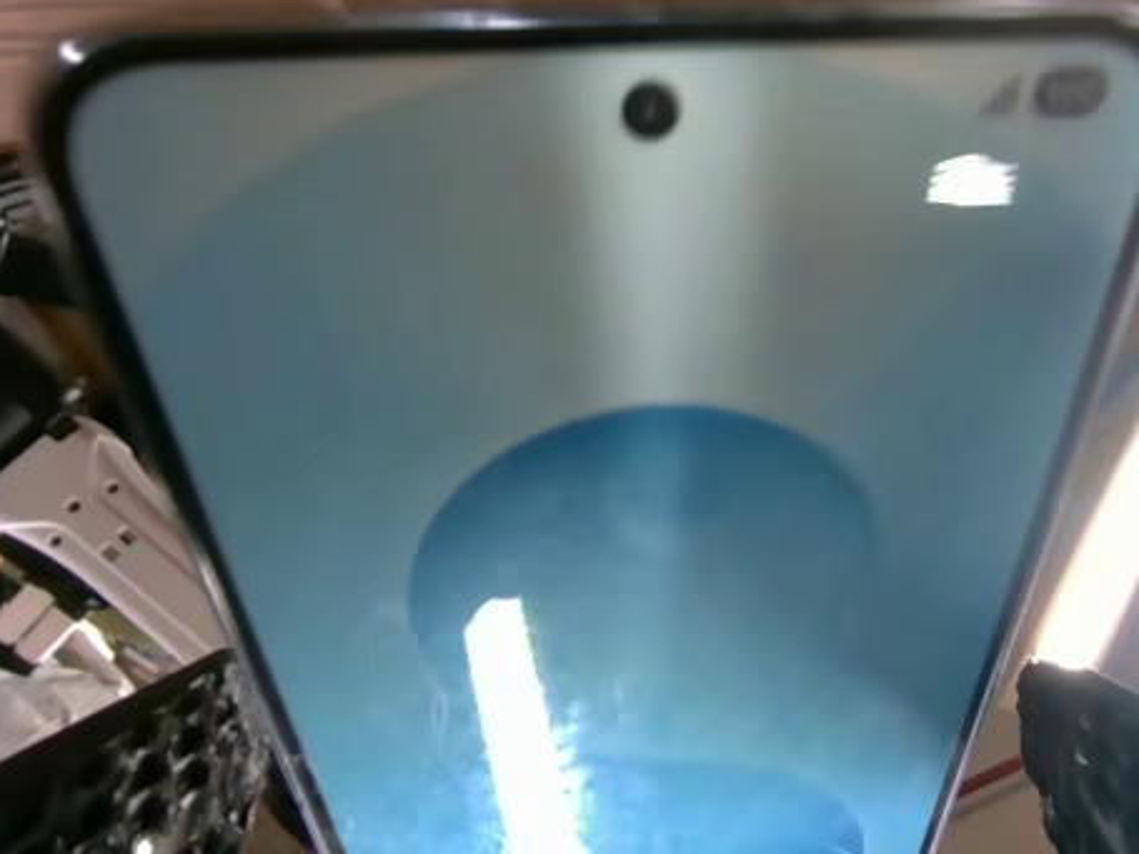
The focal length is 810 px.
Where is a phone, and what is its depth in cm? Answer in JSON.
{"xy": [612, 304], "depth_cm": 7.2}
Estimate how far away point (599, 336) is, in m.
0.074
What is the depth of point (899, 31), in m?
0.063
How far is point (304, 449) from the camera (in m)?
0.076
